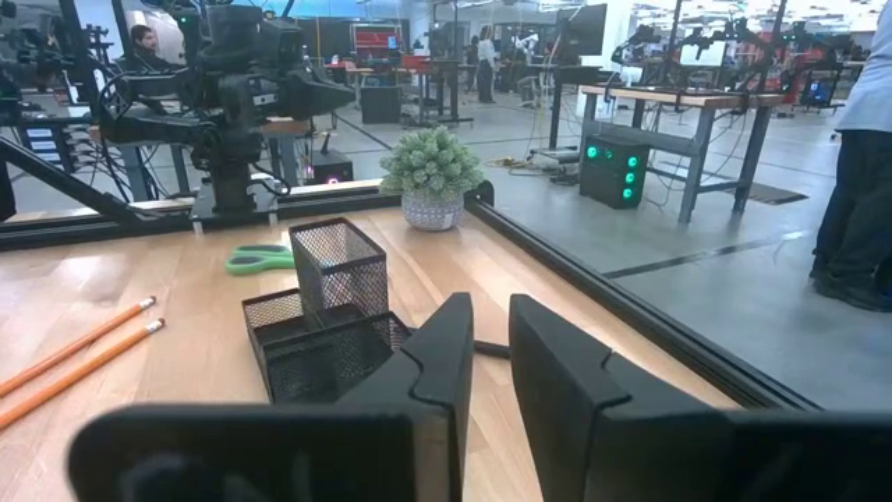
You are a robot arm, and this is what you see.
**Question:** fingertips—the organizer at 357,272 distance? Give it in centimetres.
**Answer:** 25.6 centimetres

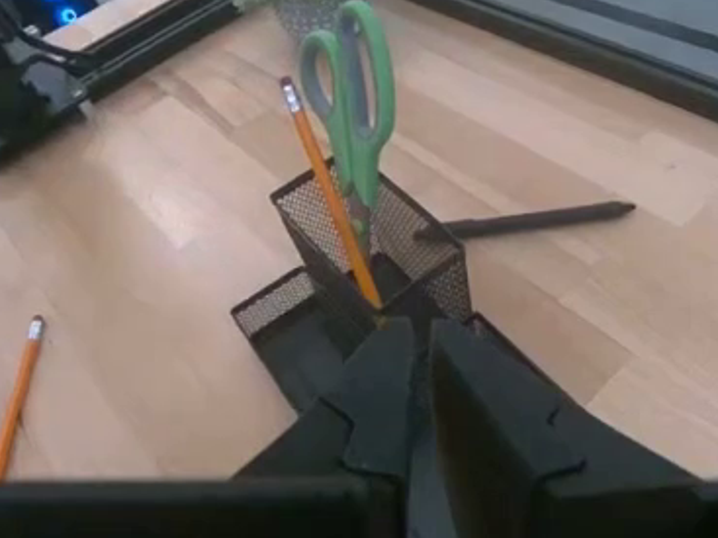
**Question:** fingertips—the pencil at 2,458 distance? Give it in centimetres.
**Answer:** 38.7 centimetres

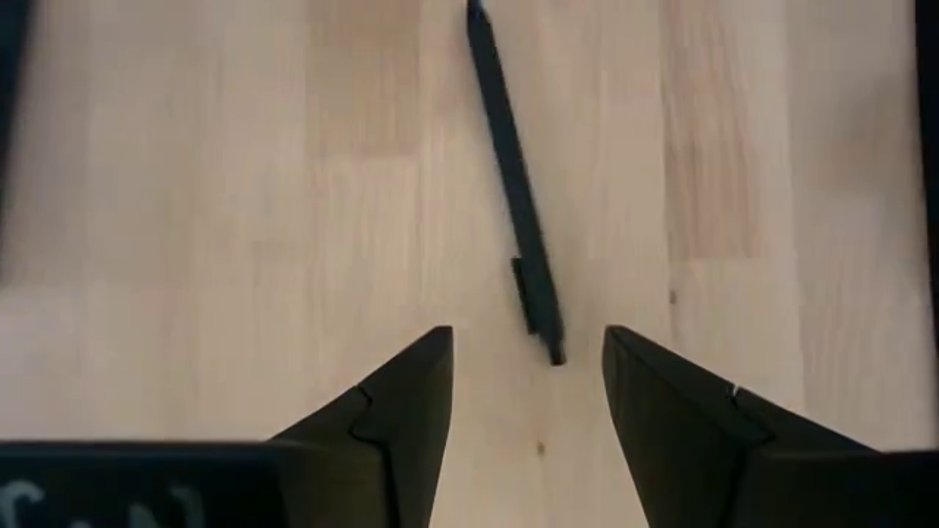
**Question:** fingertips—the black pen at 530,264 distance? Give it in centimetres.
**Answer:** 7.2 centimetres

